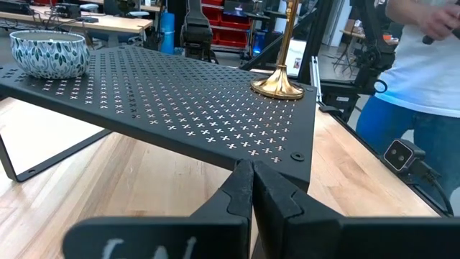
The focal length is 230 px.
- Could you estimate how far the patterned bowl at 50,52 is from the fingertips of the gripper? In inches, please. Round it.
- 9 inches
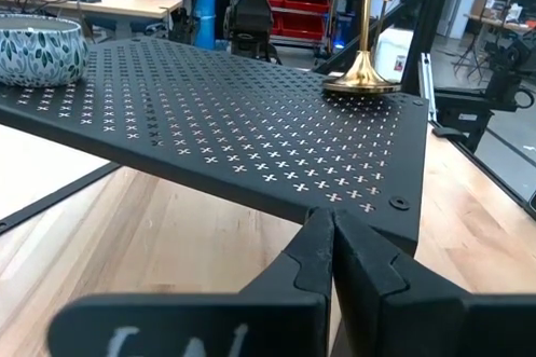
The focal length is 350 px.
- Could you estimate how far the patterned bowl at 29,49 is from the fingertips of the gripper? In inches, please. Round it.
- 9 inches
